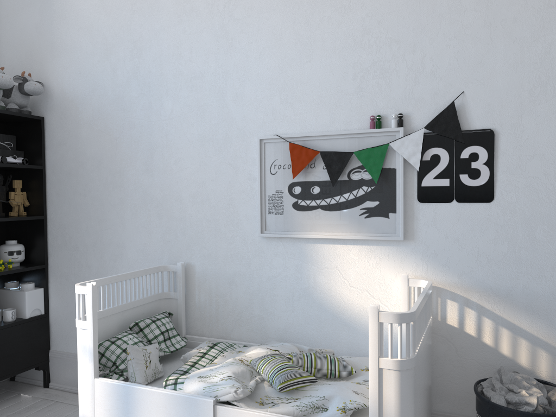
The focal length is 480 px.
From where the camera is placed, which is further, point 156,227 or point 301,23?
point 156,227

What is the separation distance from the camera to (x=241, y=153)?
2.43 metres

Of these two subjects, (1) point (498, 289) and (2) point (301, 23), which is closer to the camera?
(1) point (498, 289)

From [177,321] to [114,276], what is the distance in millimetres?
485

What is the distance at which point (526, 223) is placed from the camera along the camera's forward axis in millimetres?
1939

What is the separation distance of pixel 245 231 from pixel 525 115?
4.44ft

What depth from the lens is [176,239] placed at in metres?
2.61

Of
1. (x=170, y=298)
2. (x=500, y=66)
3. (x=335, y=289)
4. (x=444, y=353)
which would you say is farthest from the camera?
(x=170, y=298)

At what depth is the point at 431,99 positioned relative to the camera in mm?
2065

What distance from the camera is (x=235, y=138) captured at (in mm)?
2442

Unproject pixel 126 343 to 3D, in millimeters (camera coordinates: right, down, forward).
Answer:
(-665, 574, 2109)

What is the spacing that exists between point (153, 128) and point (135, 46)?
0.47m

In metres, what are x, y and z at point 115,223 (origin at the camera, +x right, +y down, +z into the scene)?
(-0.93, 0.07, 2.77)

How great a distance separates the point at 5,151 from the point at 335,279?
211 cm

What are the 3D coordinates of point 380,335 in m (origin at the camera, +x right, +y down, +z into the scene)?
(0.32, 0.39, 1.51)

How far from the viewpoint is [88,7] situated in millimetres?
2791

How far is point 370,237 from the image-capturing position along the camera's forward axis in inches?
85.1

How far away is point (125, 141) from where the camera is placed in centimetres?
272

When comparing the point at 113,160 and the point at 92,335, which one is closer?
the point at 92,335

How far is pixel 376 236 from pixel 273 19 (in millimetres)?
1157

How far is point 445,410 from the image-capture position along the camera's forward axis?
2.09 m

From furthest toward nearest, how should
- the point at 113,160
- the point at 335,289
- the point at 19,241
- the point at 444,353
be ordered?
the point at 19,241 > the point at 113,160 > the point at 335,289 > the point at 444,353

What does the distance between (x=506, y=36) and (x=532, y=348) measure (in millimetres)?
1263
